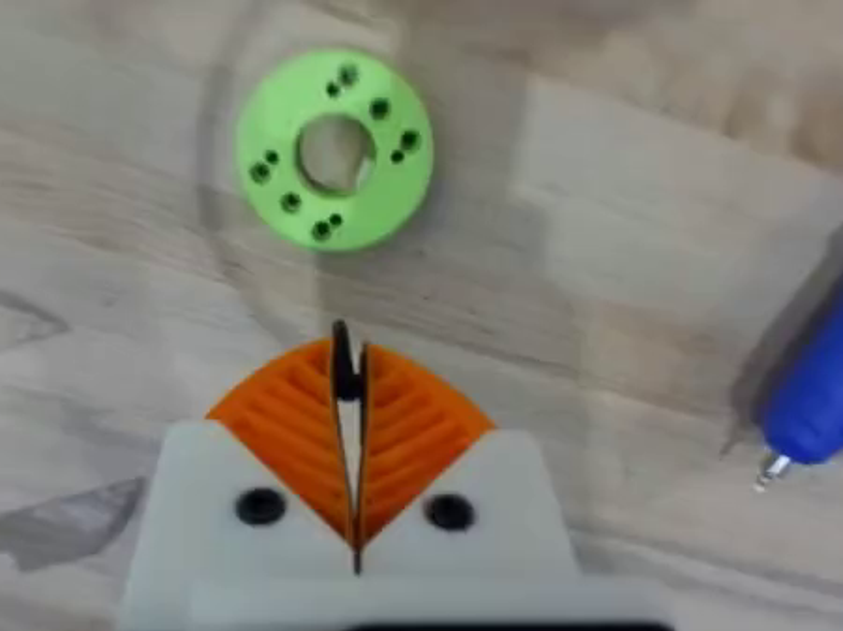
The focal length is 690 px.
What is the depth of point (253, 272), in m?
0.355
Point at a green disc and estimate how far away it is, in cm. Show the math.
Position in the image: (332, 83)
Endpoints: (334, 49), (334, 249)
Apparent size = 249 − 49 = 200 px
Actual size ≈ 8.9 cm
Distance from the camera = focal length × actual size / apparent size = 690 × 8.9 / 200 = 30.7 cm
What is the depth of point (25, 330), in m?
0.371
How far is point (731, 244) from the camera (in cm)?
34.4
